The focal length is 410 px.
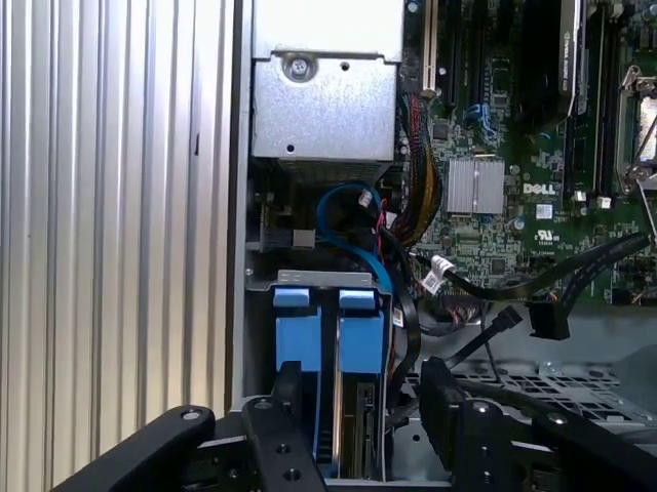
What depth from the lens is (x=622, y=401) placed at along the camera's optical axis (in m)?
0.282

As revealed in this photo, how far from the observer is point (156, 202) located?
34.4cm

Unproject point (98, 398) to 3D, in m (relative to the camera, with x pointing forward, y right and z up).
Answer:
(0.348, -0.200, -0.128)

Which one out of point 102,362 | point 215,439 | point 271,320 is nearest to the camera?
point 215,439

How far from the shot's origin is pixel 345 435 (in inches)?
7.78

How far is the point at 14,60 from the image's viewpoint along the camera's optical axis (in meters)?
0.338

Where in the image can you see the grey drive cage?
(323, 277)

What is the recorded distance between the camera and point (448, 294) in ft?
1.058

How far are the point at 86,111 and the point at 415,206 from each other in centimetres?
28.7

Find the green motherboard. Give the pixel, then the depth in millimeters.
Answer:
(493,155), 317 millimeters

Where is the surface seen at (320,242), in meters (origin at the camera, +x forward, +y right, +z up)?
(0.250, -0.005, 0.005)

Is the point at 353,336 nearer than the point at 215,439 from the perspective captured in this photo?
No

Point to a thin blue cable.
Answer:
[323,213]

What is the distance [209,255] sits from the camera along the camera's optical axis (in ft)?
1.137

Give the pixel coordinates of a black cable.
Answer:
[592, 271]

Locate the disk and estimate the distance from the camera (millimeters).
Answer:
[361, 338], 190 millimeters

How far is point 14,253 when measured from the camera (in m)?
0.342

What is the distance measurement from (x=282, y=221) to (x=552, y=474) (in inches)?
6.52

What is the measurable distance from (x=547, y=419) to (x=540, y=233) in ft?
0.833

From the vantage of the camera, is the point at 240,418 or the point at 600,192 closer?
the point at 240,418

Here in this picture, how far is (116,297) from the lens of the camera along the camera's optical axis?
0.344 m

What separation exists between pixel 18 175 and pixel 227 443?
35.6 centimetres
